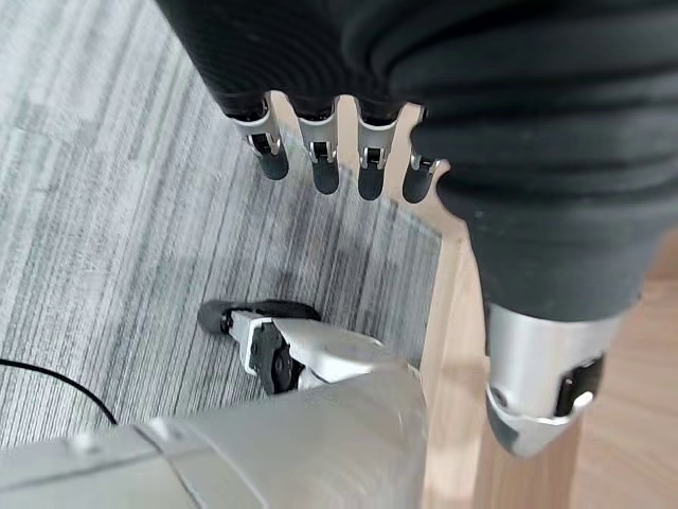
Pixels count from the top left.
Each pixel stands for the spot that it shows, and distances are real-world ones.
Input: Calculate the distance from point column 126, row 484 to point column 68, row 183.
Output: 22 inches
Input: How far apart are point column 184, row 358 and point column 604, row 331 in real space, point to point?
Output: 23 inches
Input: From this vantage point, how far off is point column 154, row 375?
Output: 20 inches
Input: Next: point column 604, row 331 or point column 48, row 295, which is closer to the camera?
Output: point column 604, row 331
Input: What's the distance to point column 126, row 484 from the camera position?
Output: 3 inches
